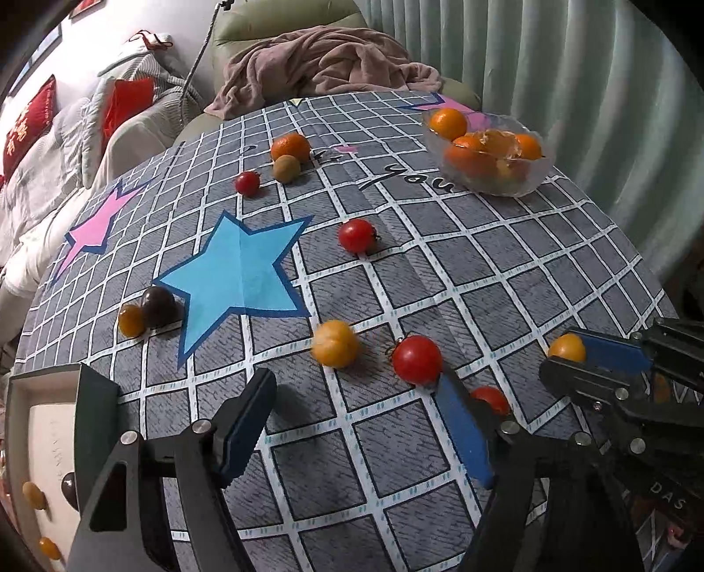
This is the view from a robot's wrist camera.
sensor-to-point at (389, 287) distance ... 6 inches
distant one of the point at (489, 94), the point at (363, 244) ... the point at (489, 94)
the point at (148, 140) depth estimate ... 20 inches
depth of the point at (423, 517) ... 3 inches
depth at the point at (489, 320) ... 5 inches
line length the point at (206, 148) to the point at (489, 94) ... 32 inches
